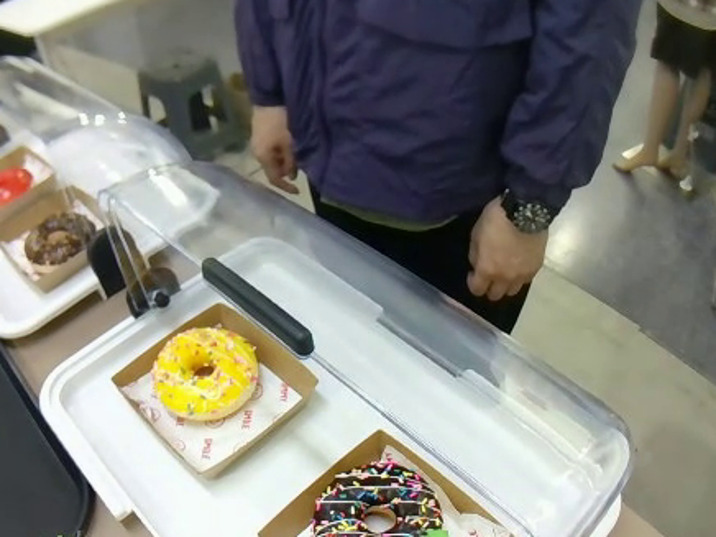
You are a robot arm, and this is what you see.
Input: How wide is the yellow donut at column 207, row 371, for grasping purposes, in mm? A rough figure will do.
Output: Approximately 91mm.
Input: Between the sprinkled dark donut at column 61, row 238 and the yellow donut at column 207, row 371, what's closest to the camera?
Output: The yellow donut.
